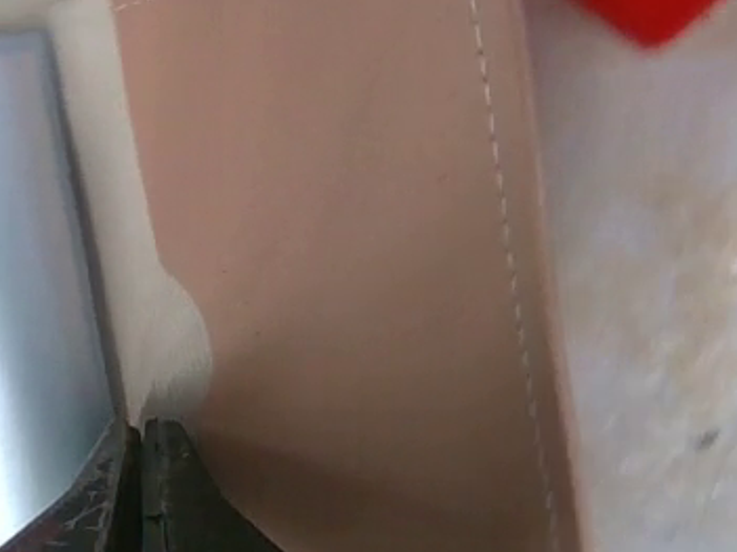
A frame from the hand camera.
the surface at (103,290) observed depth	5.6 in.
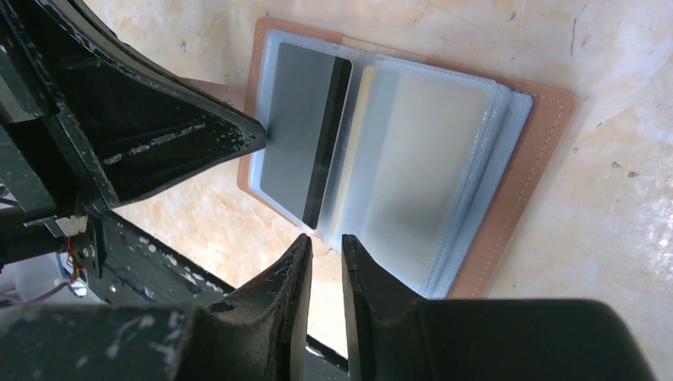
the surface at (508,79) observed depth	5.1 in.
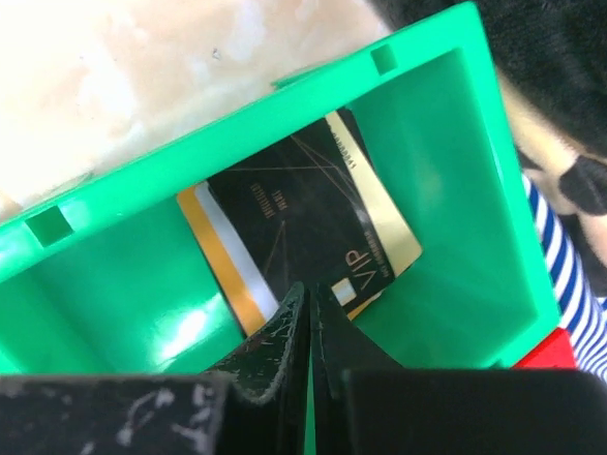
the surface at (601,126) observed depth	6.4 in.
